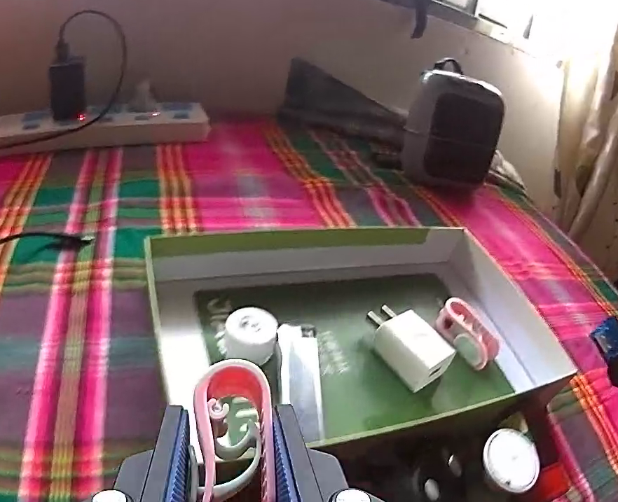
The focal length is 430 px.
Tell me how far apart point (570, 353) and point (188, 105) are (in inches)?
18.57

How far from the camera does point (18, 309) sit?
21.5 cm

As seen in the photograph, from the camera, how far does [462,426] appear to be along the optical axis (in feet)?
0.639

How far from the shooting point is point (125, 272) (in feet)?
0.857

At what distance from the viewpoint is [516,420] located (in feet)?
0.652

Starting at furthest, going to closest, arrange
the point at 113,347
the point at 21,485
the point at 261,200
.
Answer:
1. the point at 261,200
2. the point at 113,347
3. the point at 21,485

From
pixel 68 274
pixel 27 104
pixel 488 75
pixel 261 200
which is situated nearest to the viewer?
pixel 68 274

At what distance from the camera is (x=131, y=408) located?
185 millimetres

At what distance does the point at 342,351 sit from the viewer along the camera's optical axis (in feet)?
0.809

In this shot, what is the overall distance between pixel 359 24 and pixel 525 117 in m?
0.370

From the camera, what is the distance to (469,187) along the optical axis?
496 mm

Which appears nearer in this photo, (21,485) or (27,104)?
(21,485)

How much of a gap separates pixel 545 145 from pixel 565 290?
495 millimetres

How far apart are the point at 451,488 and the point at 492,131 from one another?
16.07 inches

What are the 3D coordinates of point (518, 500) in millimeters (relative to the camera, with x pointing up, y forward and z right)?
(-128, 188, 123)

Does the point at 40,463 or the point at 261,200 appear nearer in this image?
the point at 40,463

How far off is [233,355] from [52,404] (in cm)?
9.8

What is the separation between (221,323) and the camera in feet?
0.798

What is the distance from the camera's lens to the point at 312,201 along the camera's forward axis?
1.279 ft

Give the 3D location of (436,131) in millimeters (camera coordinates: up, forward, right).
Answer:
(131, 448, 142)

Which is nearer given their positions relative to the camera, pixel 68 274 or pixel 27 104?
pixel 68 274

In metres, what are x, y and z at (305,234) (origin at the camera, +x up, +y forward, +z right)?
(0.010, 0.281, -0.002)

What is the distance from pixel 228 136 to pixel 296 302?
0.287 meters
